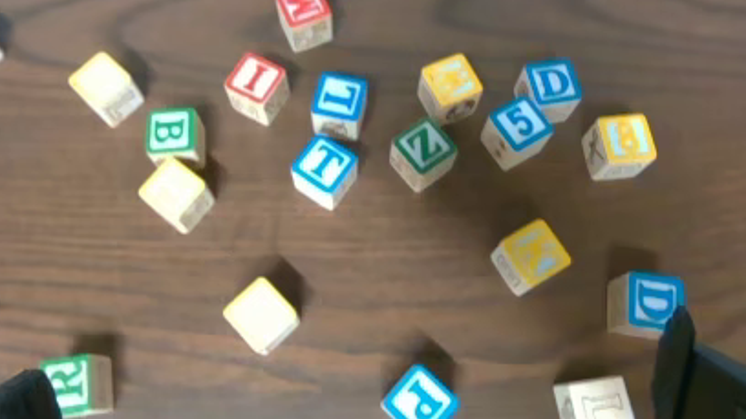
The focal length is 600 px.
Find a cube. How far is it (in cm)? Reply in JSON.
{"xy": [421, 403], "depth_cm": 31.0}
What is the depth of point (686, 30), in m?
0.423
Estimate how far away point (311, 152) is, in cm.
36.0
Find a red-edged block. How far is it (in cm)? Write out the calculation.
Location: (255, 83)
Edge pixels: (231, 74), (285, 101)
Span in pixels = √((285 − 231)² + (101 − 74)²) = 60 px
Real span ≈ 3.8 cm
Distance = focal length × real span ÷ span in pixels = 600 × 3.8 ÷ 60 = 38.0 cm
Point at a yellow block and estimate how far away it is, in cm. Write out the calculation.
Location: (260, 313)
Edge pixels: (240, 293), (282, 339)
Span in pixels = √((282 − 240)² + (339 − 293)²) = 62 px
Real span ≈ 3.4 cm
Distance = focal length × real span ÷ span in pixels = 600 × 3.4 ÷ 62 = 32.9 cm
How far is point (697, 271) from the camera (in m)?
0.362
